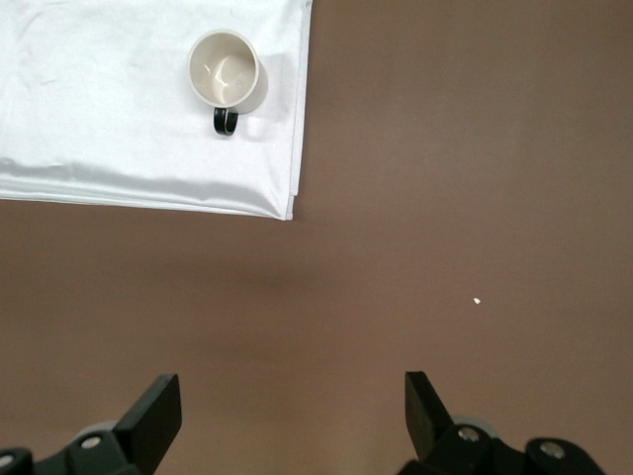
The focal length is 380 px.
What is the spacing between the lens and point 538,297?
588 millimetres

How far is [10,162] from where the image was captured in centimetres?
60.2

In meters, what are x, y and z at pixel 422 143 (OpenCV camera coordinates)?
(0.154, -0.141, 0.566)

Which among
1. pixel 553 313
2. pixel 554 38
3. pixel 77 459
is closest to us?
pixel 77 459

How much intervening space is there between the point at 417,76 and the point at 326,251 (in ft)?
0.953

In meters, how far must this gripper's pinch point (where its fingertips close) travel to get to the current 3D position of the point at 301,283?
0.447

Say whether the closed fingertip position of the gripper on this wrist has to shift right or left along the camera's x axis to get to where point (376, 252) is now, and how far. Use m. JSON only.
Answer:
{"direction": "right", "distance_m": 0.100}

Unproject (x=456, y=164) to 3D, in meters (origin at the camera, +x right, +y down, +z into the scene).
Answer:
(0.204, -0.110, 0.567)

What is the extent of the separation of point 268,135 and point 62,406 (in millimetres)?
599

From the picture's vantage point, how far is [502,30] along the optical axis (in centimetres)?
53.4

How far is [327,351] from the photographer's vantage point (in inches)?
24.57

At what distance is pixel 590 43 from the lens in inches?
20.81

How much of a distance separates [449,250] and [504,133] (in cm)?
18.9

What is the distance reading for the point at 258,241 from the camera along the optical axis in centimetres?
60.4

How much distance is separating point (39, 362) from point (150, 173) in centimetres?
39.7

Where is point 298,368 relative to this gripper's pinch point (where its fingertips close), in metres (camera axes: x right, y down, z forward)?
(-0.023, 0.154, 0.468)

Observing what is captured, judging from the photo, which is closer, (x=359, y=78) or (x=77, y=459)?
(x=77, y=459)

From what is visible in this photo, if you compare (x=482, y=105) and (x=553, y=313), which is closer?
(x=482, y=105)

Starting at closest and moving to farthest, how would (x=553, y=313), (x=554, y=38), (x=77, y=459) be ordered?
(x=77, y=459) → (x=554, y=38) → (x=553, y=313)

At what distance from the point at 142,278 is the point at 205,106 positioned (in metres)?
0.294

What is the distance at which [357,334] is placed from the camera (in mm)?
616

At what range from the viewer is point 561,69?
53.7 cm

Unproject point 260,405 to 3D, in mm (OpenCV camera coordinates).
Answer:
(-99, 282, 646)

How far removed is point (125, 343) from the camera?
0.646m

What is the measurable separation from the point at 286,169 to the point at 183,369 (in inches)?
14.92

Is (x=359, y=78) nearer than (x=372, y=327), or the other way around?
(x=359, y=78)

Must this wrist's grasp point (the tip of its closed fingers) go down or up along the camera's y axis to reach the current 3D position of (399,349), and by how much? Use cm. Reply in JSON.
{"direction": "down", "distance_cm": 11.9}
